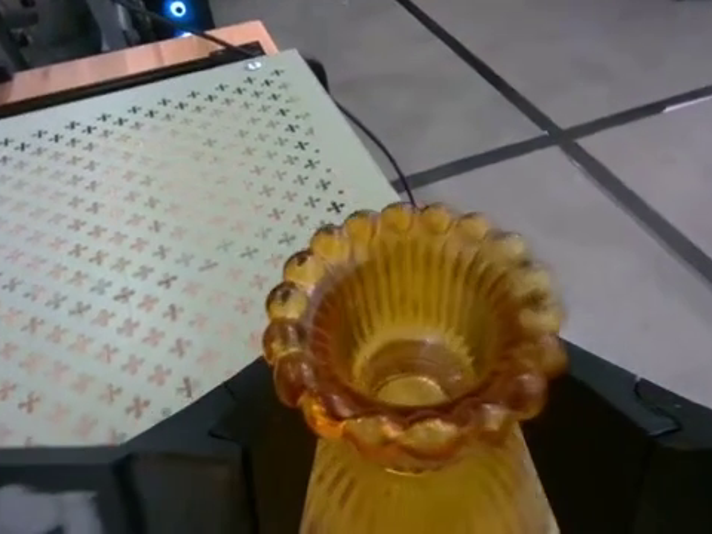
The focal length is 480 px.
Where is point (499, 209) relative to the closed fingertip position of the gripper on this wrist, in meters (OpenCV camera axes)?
(0.462, -0.208, 1.474)

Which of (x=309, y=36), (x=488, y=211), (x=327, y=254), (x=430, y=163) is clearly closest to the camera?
(x=327, y=254)

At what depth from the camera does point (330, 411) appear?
0.062 m

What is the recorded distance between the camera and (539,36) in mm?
2313

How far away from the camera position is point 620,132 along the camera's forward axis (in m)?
1.796

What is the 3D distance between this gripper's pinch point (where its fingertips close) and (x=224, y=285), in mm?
99

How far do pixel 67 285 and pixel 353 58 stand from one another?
233.5 cm

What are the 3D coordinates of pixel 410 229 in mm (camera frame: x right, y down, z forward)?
(8, -6, 71)

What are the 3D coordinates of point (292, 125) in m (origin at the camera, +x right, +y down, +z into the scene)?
(-0.031, -0.071, 0.244)

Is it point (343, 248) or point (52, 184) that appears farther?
point (52, 184)

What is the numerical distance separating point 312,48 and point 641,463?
8.538 feet

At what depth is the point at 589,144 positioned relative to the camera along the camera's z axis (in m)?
1.765

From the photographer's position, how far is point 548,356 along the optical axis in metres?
0.063

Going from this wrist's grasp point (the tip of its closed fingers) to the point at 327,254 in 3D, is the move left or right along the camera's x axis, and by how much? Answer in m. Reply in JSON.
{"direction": "left", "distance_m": 0.020}

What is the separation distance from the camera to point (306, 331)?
0.067m

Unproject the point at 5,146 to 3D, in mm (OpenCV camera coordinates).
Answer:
(-177, -61, 250)

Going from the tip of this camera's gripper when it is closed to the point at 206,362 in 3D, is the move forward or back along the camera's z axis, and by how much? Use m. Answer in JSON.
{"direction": "forward", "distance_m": 0.054}

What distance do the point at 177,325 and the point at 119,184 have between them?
0.298 ft

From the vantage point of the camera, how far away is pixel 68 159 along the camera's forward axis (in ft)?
0.788

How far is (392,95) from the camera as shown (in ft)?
6.805

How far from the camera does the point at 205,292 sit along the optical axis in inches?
7.12

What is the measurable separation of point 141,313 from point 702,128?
7.253ft

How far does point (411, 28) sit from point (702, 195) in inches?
63.09

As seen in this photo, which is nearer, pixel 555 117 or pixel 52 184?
pixel 52 184

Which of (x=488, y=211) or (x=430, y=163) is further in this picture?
(x=430, y=163)

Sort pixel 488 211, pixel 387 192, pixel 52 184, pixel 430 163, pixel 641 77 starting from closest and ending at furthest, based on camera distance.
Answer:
pixel 387 192 < pixel 52 184 < pixel 488 211 < pixel 430 163 < pixel 641 77

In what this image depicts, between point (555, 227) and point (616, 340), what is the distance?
1.388 ft
